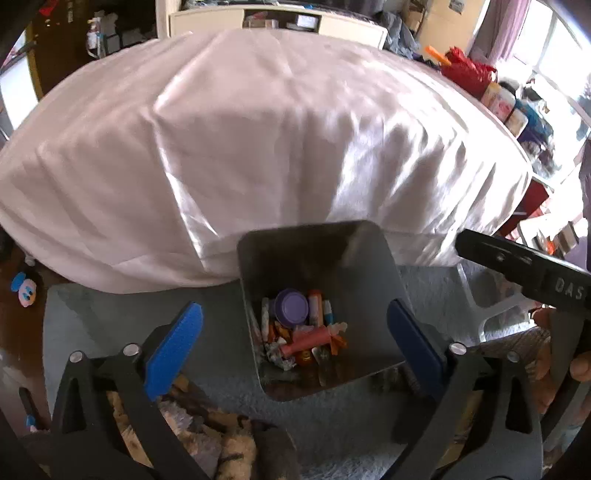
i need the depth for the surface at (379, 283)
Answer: 12 in.
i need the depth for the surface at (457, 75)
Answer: 16 in.
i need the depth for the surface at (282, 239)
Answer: 12 in.
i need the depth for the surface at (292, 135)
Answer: 7 in.
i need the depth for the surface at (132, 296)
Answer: 15 in.
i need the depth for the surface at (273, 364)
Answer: 14 in.
